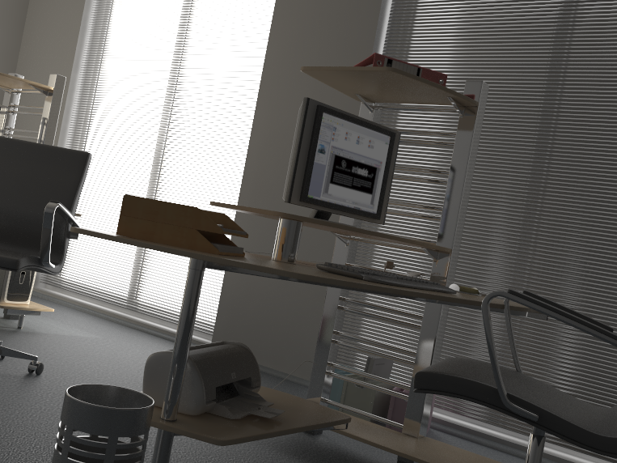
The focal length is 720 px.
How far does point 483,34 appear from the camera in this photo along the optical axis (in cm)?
388

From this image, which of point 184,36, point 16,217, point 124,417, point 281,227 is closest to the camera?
point 124,417

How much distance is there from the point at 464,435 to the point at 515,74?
6.07 feet

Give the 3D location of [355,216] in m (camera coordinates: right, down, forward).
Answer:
(0.18, -0.06, 2.73)

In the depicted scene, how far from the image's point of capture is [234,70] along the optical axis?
5.01 m

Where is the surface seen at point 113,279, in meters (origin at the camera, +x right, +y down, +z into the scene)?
(-1.44, 0.36, 5.27)

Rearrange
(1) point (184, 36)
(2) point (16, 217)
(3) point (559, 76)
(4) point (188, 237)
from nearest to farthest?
(4) point (188, 237) < (2) point (16, 217) < (3) point (559, 76) < (1) point (184, 36)

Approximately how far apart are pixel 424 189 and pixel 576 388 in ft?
4.18

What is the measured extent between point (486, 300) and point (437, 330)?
3.63 feet

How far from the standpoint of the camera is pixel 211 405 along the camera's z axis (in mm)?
1996

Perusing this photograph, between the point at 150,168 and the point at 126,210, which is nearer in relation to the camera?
the point at 126,210

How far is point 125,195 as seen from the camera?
78.0 inches

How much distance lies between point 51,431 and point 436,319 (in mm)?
1487

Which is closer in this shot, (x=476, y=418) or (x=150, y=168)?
(x=476, y=418)

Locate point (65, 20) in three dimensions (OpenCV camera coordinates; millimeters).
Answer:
(-2029, -1756, 5895)

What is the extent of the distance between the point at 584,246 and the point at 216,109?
2.70 meters

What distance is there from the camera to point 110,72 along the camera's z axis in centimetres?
558

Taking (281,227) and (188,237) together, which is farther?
(281,227)

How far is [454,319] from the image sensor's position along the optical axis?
3780mm

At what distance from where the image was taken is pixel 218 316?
458cm

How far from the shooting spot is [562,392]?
2131 millimetres

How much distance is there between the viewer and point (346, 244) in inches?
122

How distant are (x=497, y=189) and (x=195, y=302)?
2277 millimetres
